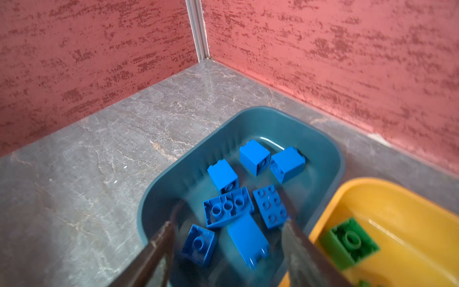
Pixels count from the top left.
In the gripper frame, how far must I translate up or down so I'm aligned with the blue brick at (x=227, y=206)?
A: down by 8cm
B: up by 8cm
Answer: A
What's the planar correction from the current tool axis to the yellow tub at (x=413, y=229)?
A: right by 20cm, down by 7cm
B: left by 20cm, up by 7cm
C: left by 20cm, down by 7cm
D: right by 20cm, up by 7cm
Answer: A
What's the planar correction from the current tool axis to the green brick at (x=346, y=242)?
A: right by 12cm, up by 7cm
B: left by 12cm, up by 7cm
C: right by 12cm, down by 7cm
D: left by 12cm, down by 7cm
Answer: C
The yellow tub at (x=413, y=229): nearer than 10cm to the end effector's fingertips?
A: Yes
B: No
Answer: B
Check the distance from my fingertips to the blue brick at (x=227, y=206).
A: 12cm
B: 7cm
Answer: A
